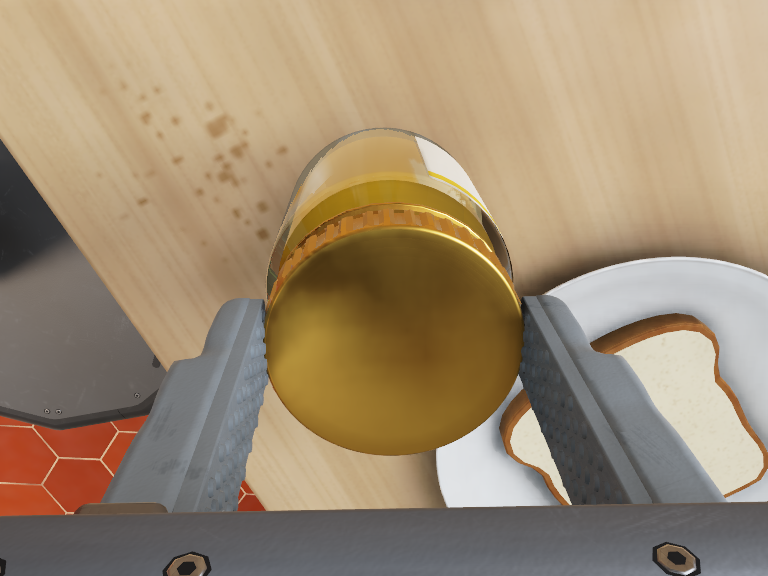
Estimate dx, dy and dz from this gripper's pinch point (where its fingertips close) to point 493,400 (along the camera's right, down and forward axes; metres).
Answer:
(0.025, 0.017, 0.000)

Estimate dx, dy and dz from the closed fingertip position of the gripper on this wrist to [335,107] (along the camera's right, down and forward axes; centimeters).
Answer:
(-2.2, -8.5, 10.8)

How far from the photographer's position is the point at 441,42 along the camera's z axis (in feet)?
0.86

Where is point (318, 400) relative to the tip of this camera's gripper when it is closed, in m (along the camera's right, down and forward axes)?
(-0.018, 0.017, -0.002)

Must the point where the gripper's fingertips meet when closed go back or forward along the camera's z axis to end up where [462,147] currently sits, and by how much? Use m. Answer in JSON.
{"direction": "forward", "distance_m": 0.117}

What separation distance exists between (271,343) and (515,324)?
0.189ft

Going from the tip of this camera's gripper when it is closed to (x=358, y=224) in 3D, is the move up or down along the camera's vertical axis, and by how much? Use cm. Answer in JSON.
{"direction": "up", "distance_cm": 2.5}

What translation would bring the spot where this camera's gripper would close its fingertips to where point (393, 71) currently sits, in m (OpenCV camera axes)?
(0.002, -0.099, 0.103)

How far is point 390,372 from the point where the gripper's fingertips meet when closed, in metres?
0.01

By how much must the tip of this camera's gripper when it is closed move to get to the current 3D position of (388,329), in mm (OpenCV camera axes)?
(-1, -1, -9)

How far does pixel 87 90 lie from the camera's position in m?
0.27

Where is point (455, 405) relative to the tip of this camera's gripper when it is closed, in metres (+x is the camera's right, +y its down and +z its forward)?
(0.015, 0.018, 0.000)

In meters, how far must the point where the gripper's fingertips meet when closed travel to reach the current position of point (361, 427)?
0.03

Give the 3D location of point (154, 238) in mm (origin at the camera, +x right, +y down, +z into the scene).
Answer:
(-102, -22, 293)

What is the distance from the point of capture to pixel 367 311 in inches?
6.00

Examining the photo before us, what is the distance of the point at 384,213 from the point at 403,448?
0.200ft

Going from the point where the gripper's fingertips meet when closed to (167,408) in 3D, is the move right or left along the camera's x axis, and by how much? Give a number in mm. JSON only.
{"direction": "left", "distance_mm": 40}

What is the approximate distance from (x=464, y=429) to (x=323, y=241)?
6.1 cm

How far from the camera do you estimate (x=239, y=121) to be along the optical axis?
0.896 ft

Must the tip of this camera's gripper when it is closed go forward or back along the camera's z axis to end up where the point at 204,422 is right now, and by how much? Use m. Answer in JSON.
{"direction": "back", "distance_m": 0.051}
